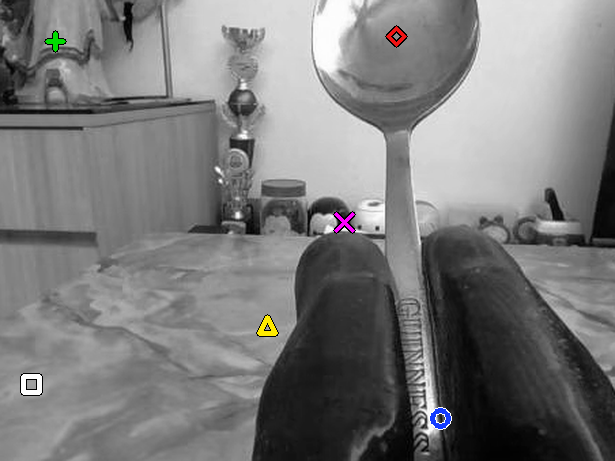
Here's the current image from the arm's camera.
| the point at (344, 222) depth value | 51 inches. |
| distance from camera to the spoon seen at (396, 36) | 5 inches. |
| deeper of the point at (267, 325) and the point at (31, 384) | The point at (267, 325). |
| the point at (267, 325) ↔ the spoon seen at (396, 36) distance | 15 inches. |
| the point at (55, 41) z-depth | 42 inches. |
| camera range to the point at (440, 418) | 3 inches. |
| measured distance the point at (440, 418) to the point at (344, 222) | 49 inches. |
